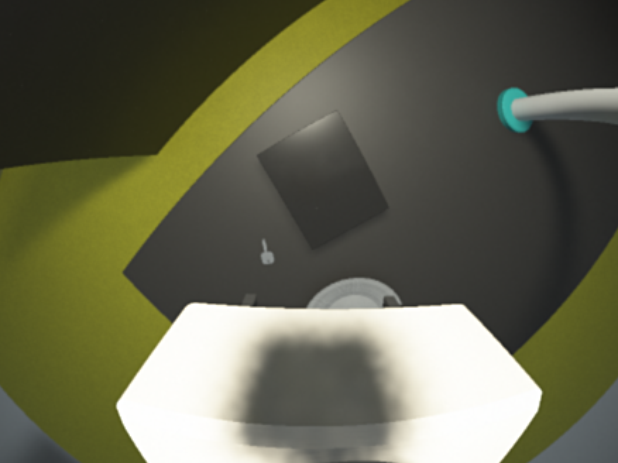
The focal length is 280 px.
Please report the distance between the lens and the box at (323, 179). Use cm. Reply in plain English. The box at (323, 179) appears at a camera distance of 43.5 cm.
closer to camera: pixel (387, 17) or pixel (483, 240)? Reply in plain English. Between pixel (387, 17) and pixel (483, 240), the one that comes first in depth is pixel (387, 17).
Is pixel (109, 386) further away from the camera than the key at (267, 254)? Yep.
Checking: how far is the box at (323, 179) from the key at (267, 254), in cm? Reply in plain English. The distance of the box at (323, 179) from the key at (267, 254) is about 16.7 cm.
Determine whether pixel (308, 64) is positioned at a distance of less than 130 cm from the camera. Yep.
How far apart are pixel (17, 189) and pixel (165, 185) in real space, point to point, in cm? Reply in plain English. The distance separating pixel (17, 189) and pixel (165, 185) is roughly 118.4 cm.
